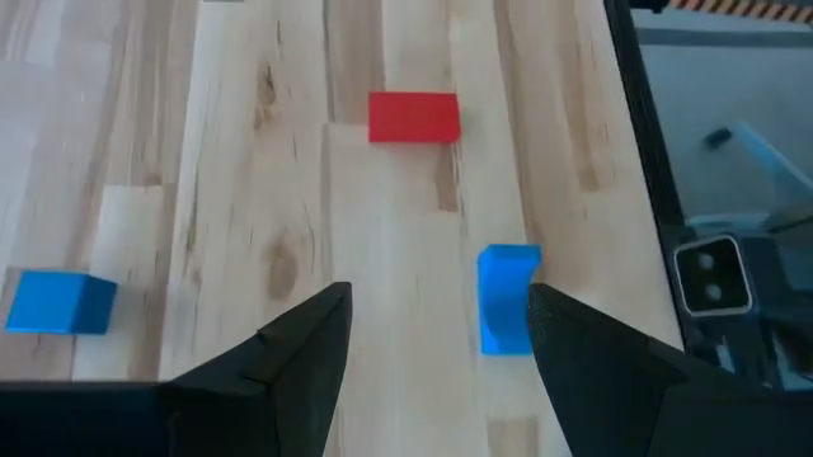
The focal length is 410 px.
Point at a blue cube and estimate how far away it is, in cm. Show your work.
Location: (57, 302)
Endpoints: (60, 334), (64, 271)
Apparent size = sqrt((64 - 60)^2 + (334 - 271)^2) = 63 px
Real size ≈ 3.1 cm
Distance from the camera = focal length * real size / apparent size = 410 * 3.1 / 63 = 20.2 cm
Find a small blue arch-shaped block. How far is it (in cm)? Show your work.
Location: (507, 298)
Endpoints: (509, 244), (509, 354)
Apparent size = 354 - 244 = 110 px
Real size ≈ 6.2 cm
Distance from the camera = focal length * real size / apparent size = 410 * 6.2 / 110 = 23.1 cm
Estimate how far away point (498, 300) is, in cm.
23.9
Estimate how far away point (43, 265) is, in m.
0.23
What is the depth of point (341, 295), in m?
0.10
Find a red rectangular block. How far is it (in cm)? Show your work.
Location: (413, 114)
Endpoints: (369, 118), (459, 118)
Apparent size = 459 - 369 = 90 px
Real size ≈ 6.0 cm
Distance from the camera = focal length * real size / apparent size = 410 * 6.0 / 90 = 27.3 cm
